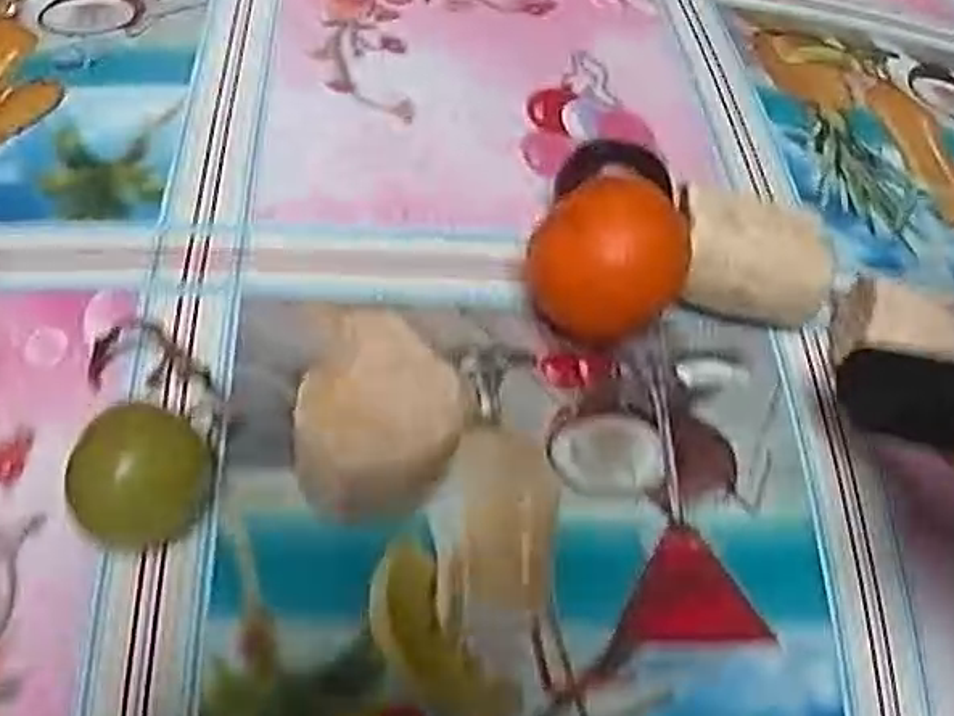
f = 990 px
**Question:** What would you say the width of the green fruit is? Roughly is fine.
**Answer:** 3 cm

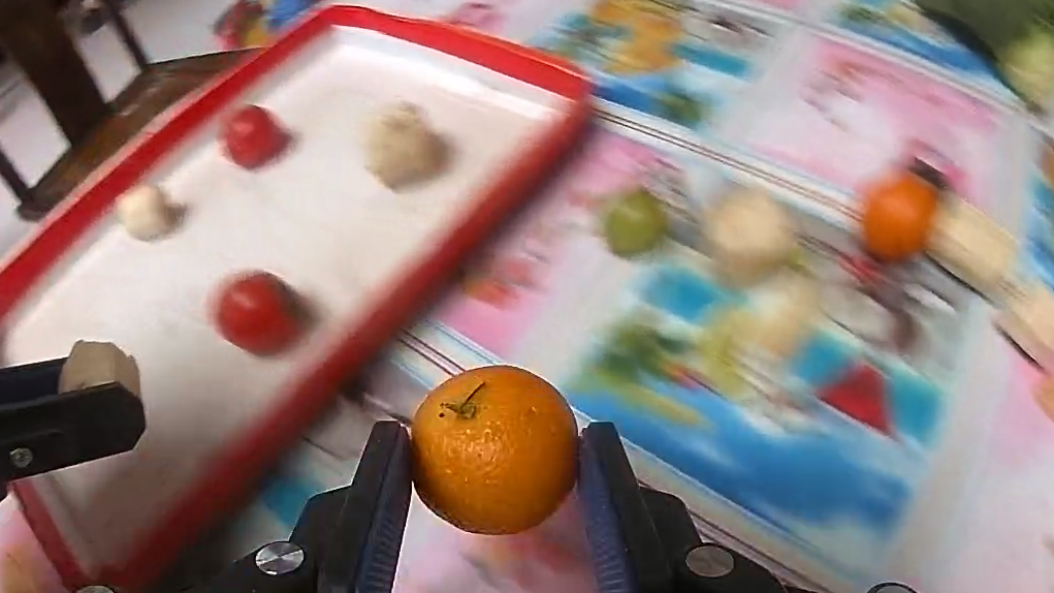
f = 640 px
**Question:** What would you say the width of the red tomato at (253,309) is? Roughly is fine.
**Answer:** 3 cm

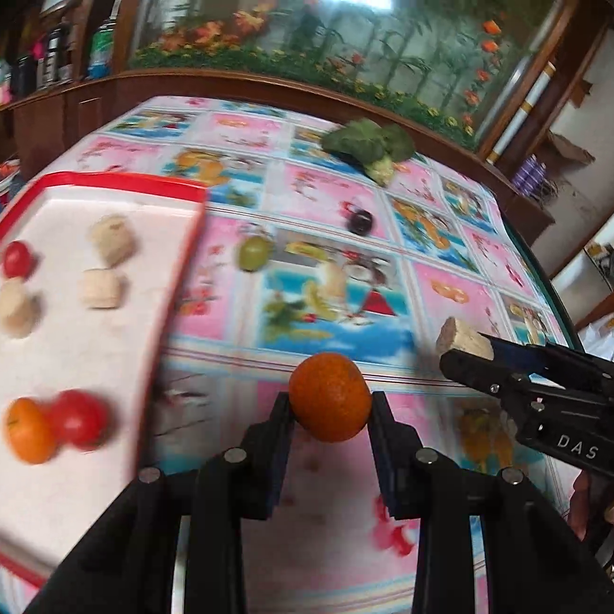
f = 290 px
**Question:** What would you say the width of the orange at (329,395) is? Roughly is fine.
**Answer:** 3 cm

